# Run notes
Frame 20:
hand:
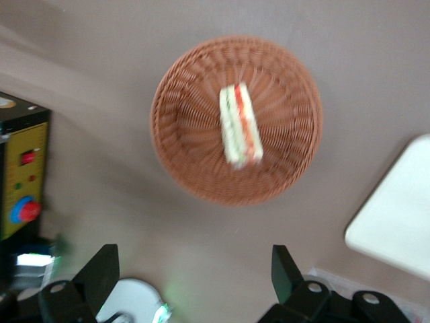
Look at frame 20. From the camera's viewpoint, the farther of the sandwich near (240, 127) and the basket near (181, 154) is the basket.
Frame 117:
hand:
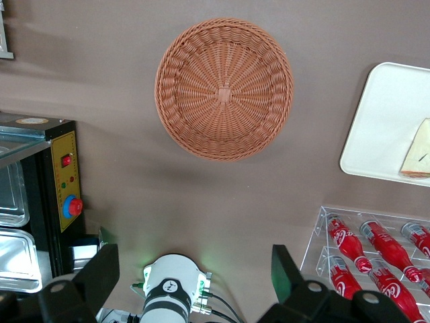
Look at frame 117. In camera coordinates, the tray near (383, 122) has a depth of 24.1 inches.
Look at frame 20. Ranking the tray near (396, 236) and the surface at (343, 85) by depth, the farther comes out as the tray near (396, 236).
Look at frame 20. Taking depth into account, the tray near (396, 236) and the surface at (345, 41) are 16.5 inches apart.
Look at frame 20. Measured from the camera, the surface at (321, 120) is 16.9 inches away.
